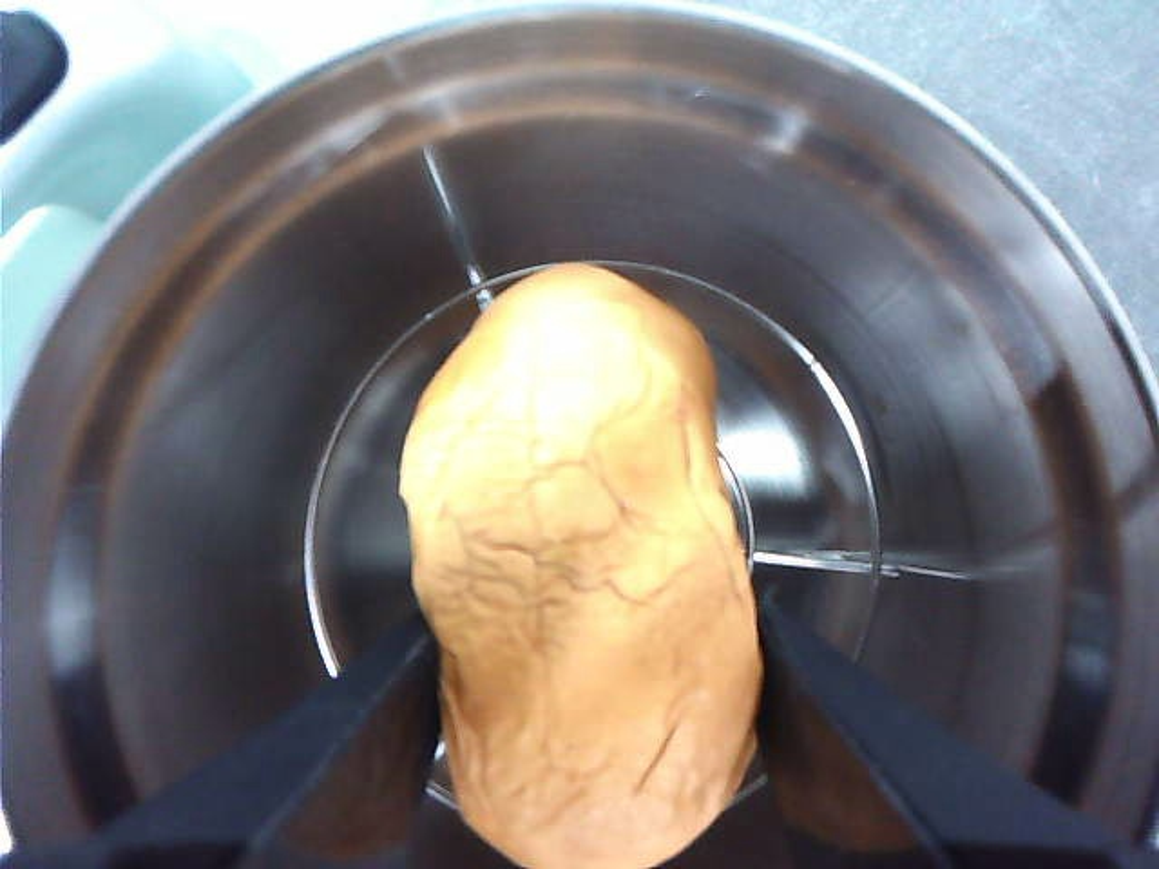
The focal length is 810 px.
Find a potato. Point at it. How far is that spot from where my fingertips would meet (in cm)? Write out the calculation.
Where the fingertips would meet: pixel (600, 628), depth ~ 12.3 cm
Potato: pixel (580, 545), depth ~ 10.0 cm
Ahead = object depth - fingertip depth = 10.0 - 12.3 = -2.3 cm
Right of the fingertips ~ -0.3 cm
Down from the fingertips ~ -1.6 cm
Straight-line distance = sqrt(ahead**2 + right**2 + down**2) = sqrt((-2.3)**2 + (-0.3)**2 + (-1.6)**2) = 2.8 cm
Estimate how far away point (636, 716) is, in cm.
10.1
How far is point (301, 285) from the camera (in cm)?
12.5
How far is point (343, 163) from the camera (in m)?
0.116
